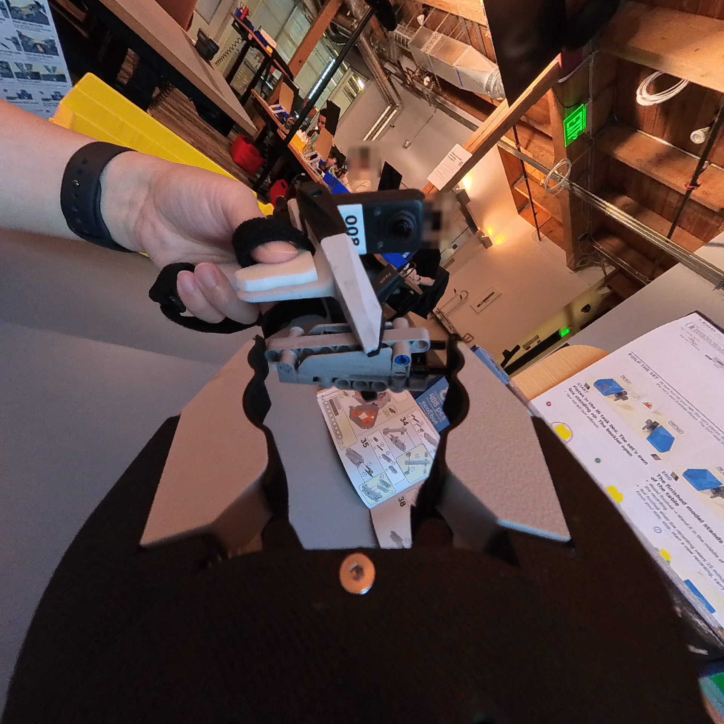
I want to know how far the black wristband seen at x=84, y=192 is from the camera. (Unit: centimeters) Maybe 17.5 centimeters.
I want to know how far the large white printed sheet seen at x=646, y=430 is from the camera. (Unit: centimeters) Maybe 38.2 centimeters.
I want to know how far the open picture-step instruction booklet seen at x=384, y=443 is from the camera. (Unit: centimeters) Maybe 39.0 centimeters.
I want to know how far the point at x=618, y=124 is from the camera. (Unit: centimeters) Maybe 352.3 centimeters.
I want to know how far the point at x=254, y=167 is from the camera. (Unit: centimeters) Maybe 388.5 centimeters.
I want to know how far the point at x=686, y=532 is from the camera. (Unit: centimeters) Maybe 34.0 centimeters.
